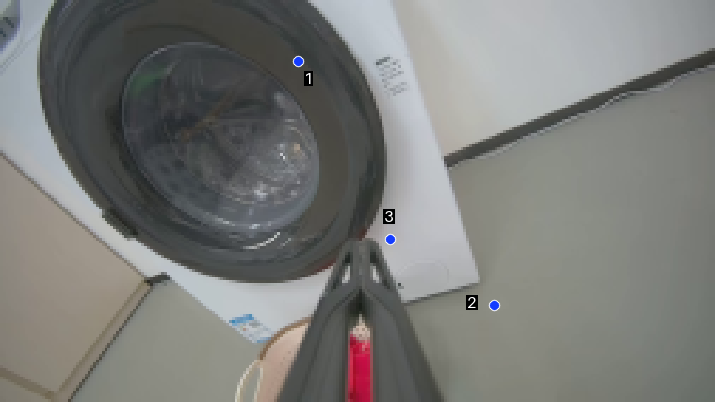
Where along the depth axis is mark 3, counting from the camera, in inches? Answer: 18.9
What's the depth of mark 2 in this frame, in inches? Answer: 19.7
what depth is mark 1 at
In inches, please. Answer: 12.0
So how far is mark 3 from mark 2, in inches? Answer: 9.0
